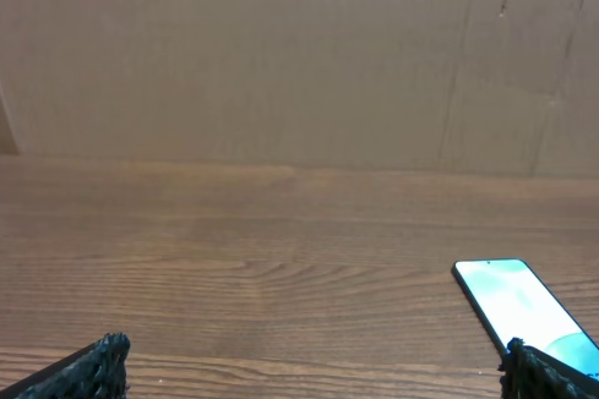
Distance from the claw tips to the phone is estimated at 302 mm.
